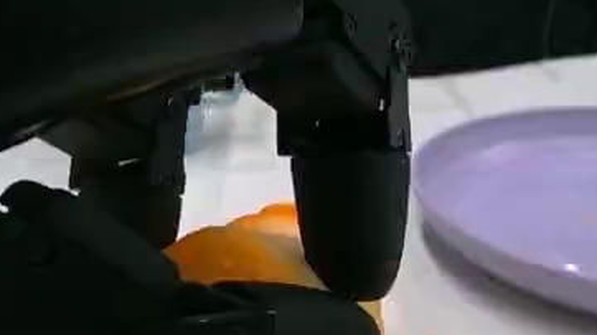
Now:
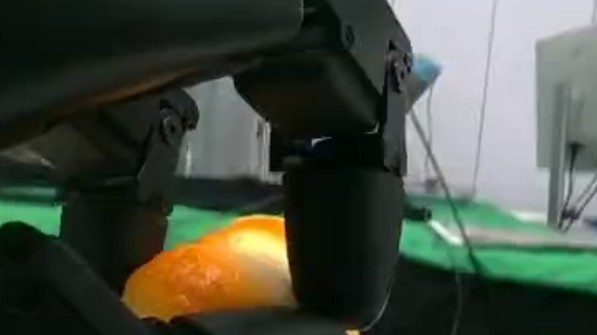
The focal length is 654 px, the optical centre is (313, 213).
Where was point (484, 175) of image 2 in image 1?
out of view
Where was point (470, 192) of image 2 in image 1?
out of view
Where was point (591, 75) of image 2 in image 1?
out of view
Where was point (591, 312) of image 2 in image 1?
out of view
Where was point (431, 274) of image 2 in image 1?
out of view
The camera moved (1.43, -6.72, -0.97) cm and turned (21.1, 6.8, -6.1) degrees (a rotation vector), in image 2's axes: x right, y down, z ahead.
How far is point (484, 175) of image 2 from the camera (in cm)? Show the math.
Same point in image 1: out of view, so can't triangulate
Depth ≈ 231.8 cm
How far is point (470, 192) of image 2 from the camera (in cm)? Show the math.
Same point in image 1: out of view, so can't triangulate
Depth ≈ 231.5 cm
